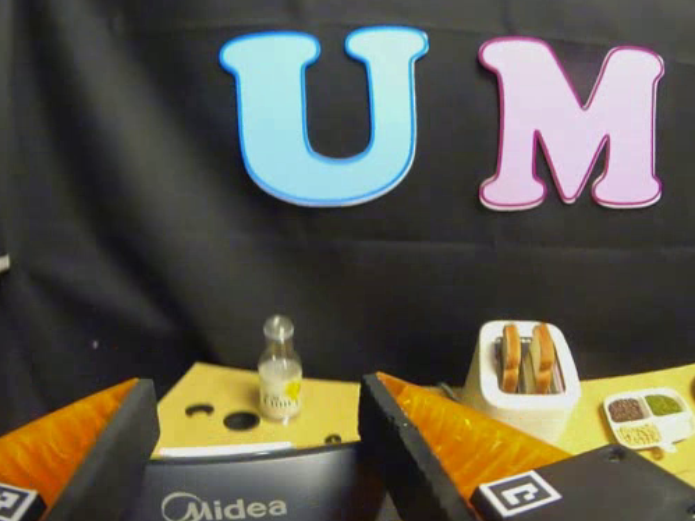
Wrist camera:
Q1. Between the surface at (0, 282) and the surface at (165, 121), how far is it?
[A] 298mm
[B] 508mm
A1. [B] 508mm

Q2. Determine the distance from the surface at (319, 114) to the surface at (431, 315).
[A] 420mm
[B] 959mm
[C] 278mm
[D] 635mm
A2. [A] 420mm

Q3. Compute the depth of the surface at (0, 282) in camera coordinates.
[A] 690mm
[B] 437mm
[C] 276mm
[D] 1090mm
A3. [A] 690mm

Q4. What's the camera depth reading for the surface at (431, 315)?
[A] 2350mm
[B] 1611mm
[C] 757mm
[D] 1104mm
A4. [C] 757mm

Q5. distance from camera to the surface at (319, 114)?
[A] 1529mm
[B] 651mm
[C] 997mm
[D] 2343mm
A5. [B] 651mm

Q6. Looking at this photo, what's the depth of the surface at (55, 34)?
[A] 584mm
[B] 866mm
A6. [A] 584mm

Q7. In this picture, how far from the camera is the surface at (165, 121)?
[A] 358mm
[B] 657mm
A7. [B] 657mm

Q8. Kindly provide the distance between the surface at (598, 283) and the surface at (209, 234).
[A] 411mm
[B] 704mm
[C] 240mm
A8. [B] 704mm

